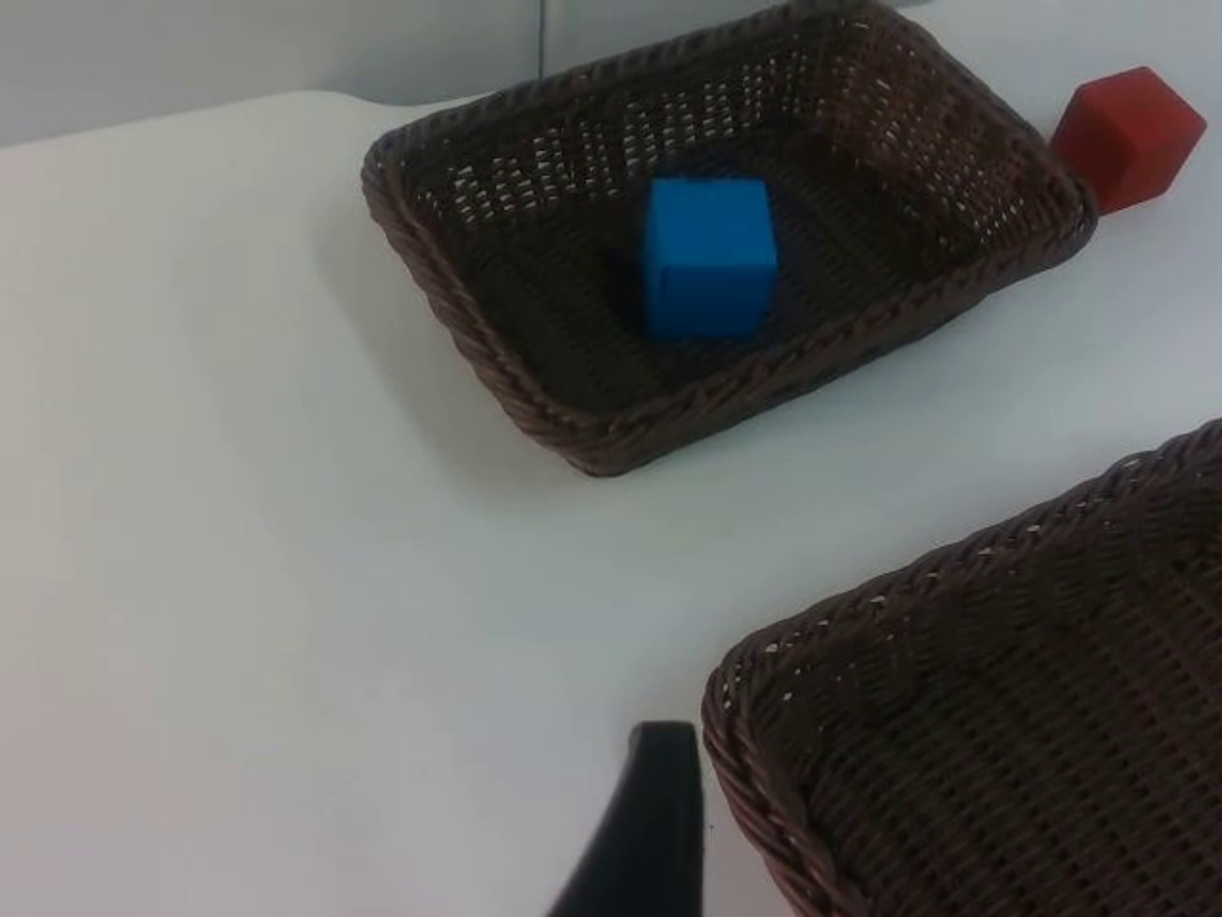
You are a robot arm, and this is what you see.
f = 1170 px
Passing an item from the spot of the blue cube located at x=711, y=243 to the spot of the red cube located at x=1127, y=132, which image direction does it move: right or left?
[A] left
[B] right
[B] right
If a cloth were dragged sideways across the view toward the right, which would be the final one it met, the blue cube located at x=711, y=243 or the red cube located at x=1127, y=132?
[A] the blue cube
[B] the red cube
[B] the red cube
